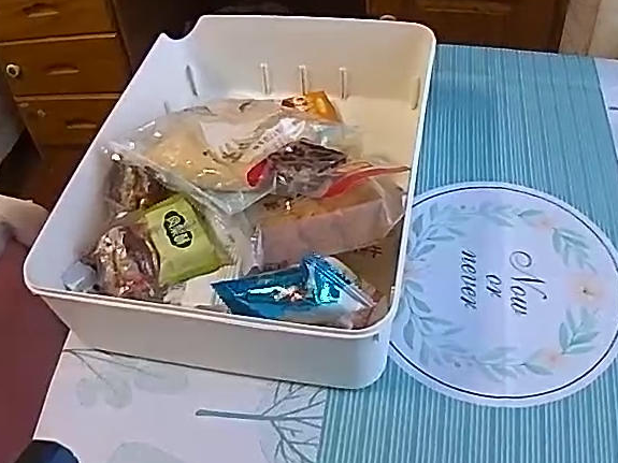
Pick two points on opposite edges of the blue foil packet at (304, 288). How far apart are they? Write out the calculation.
Physical size ≈ 8.3 cm
Edges: (220, 282), (366, 294)
Size in the image = √((366 - 220)² + (294 - 282)²) = 146 px
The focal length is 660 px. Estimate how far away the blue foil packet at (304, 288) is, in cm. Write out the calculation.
Depth = focal length · physical size / size in the image = 660 · 8.3 / 146 = 37.5 cm
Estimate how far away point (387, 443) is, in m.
0.413
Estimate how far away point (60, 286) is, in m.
0.439
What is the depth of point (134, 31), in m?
1.264
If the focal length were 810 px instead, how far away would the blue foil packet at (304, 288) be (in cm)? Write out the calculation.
Depth = focal length · physical size / size in the image = 810 · 8.3 / 146 = 46.0 cm
